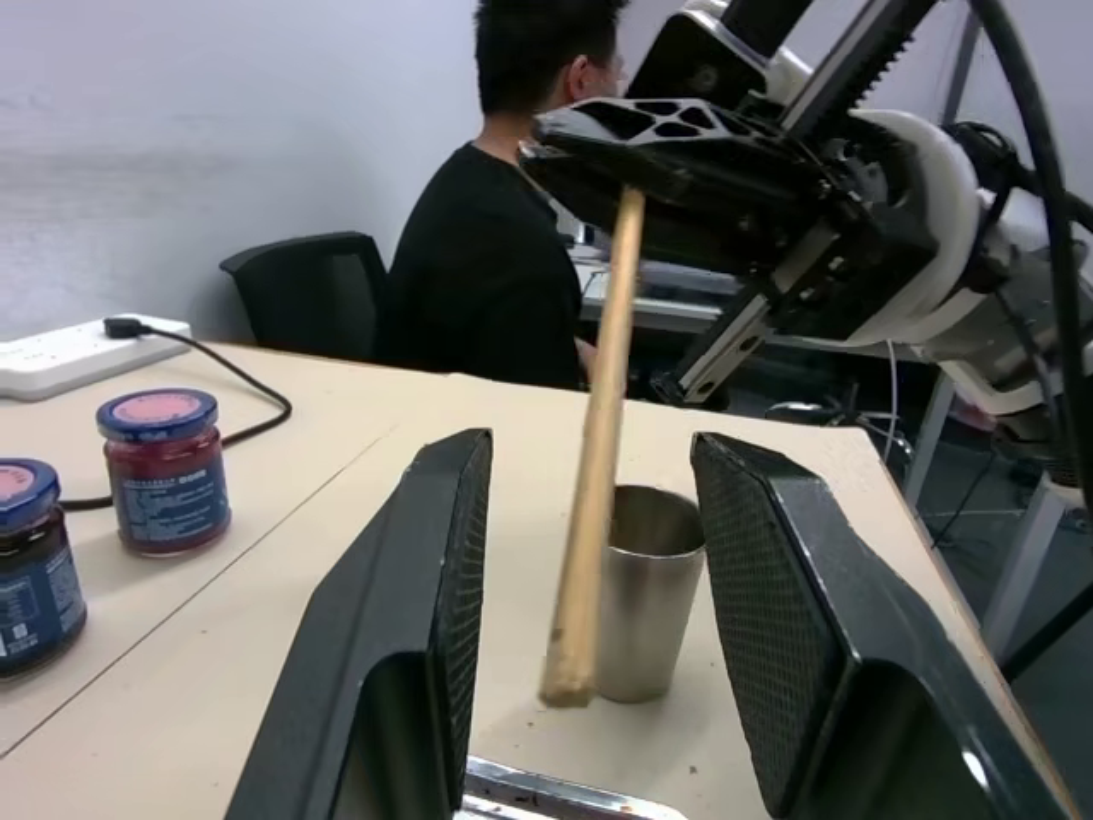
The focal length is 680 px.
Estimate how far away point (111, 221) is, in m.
0.711
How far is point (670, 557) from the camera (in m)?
0.274
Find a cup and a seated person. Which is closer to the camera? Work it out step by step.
Cup: pixel (649, 590), depth ≈ 27.9 cm
Seated person: pixel (494, 240), depth ≈ 87.9 cm
Depths: 27.9 < 87.9
Closer: cup
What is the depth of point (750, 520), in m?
0.077
